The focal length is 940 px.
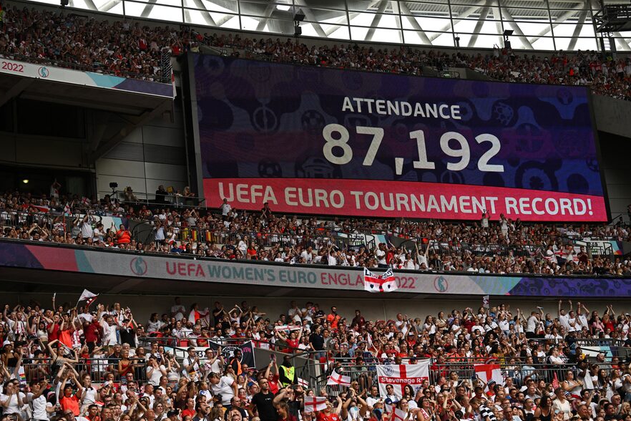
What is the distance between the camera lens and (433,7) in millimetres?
43179

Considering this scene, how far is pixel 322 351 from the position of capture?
66.6 feet

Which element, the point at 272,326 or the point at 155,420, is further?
the point at 272,326

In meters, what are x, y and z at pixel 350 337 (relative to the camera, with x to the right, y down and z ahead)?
(0.85, 3.12, 23.05)

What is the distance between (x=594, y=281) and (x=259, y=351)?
1505cm

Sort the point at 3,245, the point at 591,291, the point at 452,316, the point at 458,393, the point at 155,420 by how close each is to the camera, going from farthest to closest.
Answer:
the point at 591,291 → the point at 452,316 → the point at 3,245 → the point at 458,393 → the point at 155,420

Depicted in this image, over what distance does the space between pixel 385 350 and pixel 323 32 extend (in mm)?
21134

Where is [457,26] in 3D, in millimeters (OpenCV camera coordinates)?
(6538, -8448, 43224)

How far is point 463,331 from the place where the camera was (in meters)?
25.0

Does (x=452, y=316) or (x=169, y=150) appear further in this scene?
(x=169, y=150)

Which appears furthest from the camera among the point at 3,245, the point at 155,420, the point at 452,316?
the point at 452,316

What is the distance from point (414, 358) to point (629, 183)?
23.8 metres

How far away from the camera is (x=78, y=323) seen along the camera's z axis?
19.4 meters

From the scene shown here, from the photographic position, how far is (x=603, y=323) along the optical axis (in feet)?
93.6

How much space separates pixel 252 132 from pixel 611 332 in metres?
13.6

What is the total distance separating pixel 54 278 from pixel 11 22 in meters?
9.66

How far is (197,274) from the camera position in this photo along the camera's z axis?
25623mm

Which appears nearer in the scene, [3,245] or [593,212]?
[3,245]

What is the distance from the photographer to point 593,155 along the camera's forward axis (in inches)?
1489

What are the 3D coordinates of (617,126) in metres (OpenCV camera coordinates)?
(12.70, -3.54, 39.44)

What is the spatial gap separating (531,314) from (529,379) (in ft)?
36.5

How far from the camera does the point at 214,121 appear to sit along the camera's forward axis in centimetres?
3212

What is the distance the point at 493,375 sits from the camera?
2047 centimetres
